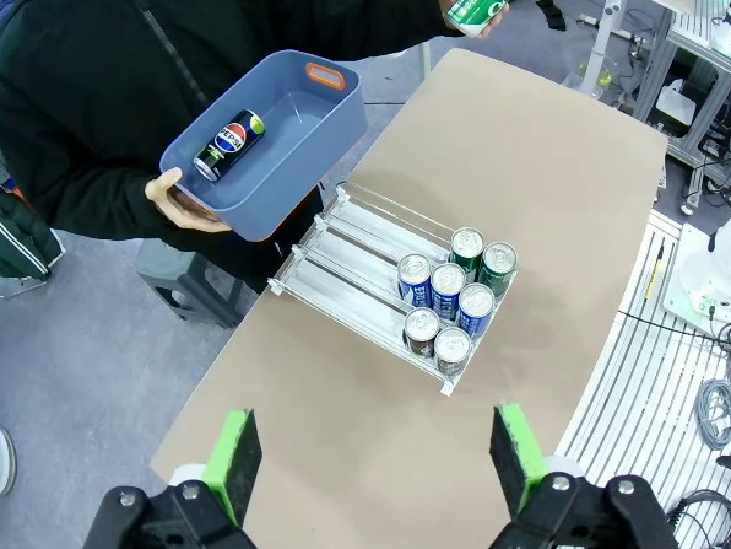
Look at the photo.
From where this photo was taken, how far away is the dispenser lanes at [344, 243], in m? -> ~0.833 metres.
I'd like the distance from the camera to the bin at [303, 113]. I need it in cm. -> ~69.5 centimetres.
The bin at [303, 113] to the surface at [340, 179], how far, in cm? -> ~134.1 centimetres.
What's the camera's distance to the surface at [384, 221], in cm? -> ~84.1 centimetres.
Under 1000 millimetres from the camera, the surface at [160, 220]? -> Yes.
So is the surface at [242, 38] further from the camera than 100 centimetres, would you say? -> No.
